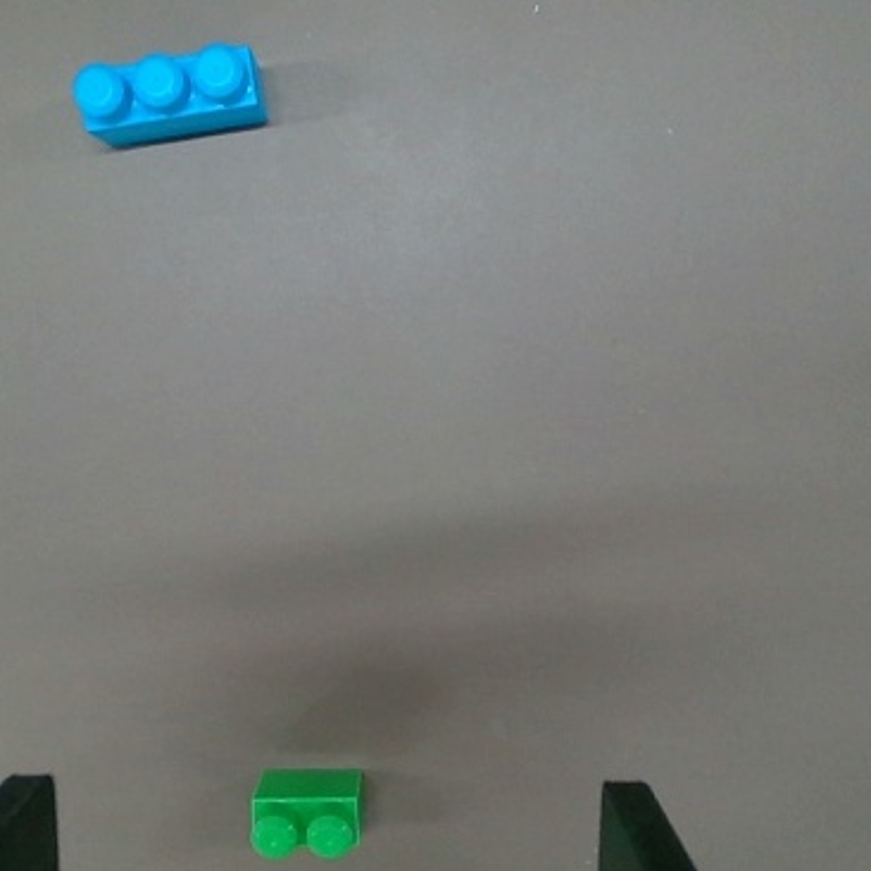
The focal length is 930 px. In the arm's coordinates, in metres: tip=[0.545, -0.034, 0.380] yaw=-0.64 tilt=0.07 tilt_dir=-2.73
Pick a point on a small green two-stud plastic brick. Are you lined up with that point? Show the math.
Small green two-stud plastic brick: pixel (301, 807)
Where the gripper would land: (396, 459)
Gap right in the image ≈ -0.057 m
Gap up in the image ≈ -0.197 m
Image right, in the arm's axes = (cos(yaw), sin(yaw)) = (cos(-0.64), sin(-0.64)) = (0.802, -0.597)
Image up, in the arm's axes = (-sin(yaw), cos(yaw)) = (0.597, 0.802)
Move = gap right × image right + gap up × image up = -0.057 × (0.802, -0.597) + (-0.197) × (0.597, 0.802) = (-0.163, -0.124) m
Target = tip + move = (0.545, -0.034) + (-0.163, -0.124) = (0.382, -0.158) m
Distance to move = √((-0.163)² + (-0.124)²) = 0.205 m
Lined up (within 0.02 m)? 0.205 ≥ 0.02, so no
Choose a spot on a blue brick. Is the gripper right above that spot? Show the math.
Blue brick: pixel (201, 94)
Where the gripper would land: (396, 459)
Gap right in the image ≈ -0.099 m
Gap up in the image ≈ 0.202 m
Image right, in the arm's axes = (cos(yaw), sin(yaw)) = (cos(-0.64), sin(-0.64)) = (0.802, -0.597)
Image up, in the arm's axes = (-sin(yaw), cos(yaw)) = (0.597, 0.802)
Move = gap right × image right + gap up × image up = -0.099 × (0.802, -0.597) + 0.202 × (0.597, 0.802) = (0.041, 0.221) m
Target = tip + move = (0.545, -0.034) + (0.041, 0.221) = (0.586, 0.187) m
Distance to move = √(0.041² + 0.221²) = 0.225 m
Lined up (within 0.02 m)? 0.225 ≥ 0.02, so no
